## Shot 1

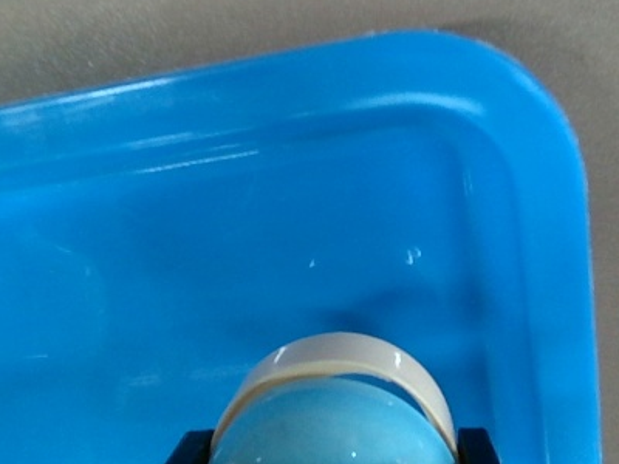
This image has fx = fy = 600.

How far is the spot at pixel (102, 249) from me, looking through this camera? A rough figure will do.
About 18 centimeters.
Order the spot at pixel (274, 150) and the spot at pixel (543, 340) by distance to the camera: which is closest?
The spot at pixel (543, 340).
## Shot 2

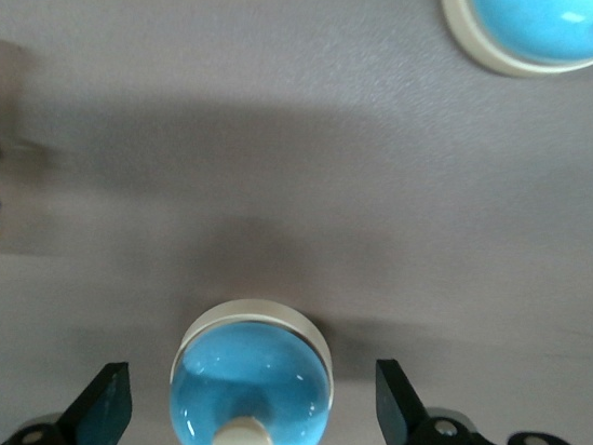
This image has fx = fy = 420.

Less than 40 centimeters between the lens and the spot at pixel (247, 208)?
Yes.
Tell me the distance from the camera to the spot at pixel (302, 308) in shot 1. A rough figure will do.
About 17 centimeters.
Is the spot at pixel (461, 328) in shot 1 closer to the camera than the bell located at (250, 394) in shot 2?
No.
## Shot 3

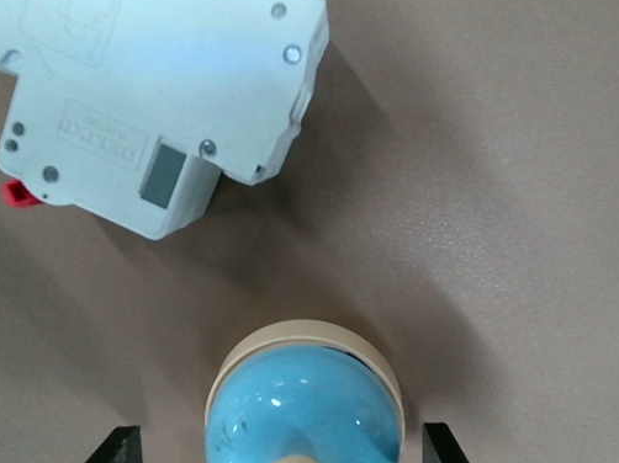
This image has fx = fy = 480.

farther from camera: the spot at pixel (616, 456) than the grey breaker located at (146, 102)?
Yes.
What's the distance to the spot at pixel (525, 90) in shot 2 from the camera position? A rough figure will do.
About 14 centimeters.
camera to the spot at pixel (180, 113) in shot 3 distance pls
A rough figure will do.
About 11 centimeters.
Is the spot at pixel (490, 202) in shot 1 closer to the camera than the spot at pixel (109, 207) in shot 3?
No.
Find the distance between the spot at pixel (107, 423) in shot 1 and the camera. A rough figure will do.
About 21 centimeters.
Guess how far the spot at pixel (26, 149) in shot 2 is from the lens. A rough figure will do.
About 15 centimeters.
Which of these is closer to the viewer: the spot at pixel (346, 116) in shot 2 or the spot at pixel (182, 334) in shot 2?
The spot at pixel (346, 116) in shot 2.
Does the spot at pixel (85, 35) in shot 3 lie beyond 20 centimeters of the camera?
No.
